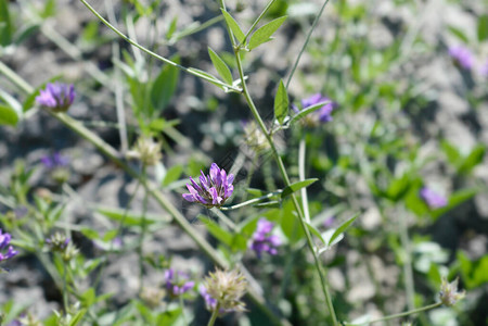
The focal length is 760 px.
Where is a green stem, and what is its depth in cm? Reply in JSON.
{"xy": [142, 233], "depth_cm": 39.6}
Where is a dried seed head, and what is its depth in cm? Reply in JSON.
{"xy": [226, 290], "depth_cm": 31.4}
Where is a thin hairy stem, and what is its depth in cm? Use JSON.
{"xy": [407, 260], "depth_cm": 46.1}
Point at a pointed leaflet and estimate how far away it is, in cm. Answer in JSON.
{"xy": [165, 86], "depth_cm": 40.7}
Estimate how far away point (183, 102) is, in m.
0.53
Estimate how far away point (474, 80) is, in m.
0.61
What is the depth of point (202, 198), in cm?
28.0
